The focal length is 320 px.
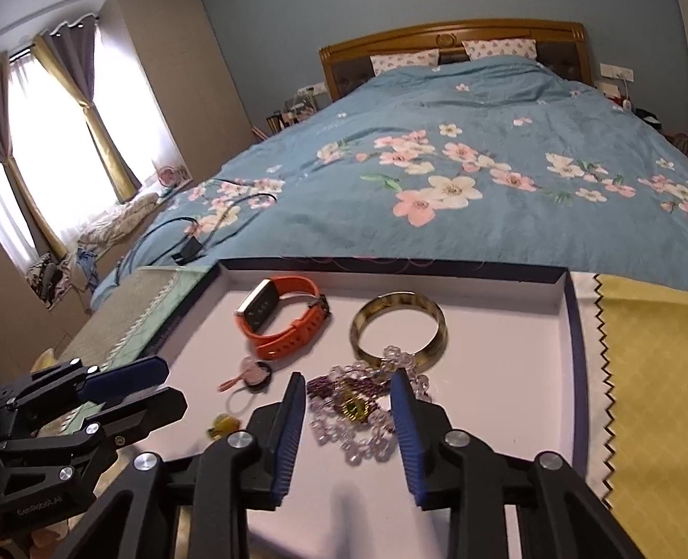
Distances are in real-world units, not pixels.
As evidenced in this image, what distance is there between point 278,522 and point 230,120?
2928 millimetres

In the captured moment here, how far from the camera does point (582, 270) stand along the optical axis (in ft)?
0.94

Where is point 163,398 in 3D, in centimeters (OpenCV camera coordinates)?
(-8.5, 5.4, 12.5)

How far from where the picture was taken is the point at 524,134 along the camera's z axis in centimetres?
68.5

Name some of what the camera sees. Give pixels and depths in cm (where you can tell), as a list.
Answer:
- tray [500, 384]: 15.3 cm
- black cable [190, 250]

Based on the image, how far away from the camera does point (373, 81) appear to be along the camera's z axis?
1623 mm

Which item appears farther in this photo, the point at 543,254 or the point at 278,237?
the point at 278,237

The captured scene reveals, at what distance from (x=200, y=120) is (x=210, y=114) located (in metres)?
0.12

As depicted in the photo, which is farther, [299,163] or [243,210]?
[299,163]

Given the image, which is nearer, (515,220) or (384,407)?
(384,407)

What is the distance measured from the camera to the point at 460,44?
144.2 centimetres

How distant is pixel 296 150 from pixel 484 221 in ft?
2.69

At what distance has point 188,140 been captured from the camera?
6.946ft

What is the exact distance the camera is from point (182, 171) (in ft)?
7.22

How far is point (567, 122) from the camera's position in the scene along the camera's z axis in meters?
0.72

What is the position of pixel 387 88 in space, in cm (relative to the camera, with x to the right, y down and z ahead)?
(23.0, -104.5, 149.9)

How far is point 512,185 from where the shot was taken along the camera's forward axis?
457 millimetres

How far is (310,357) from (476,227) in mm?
288
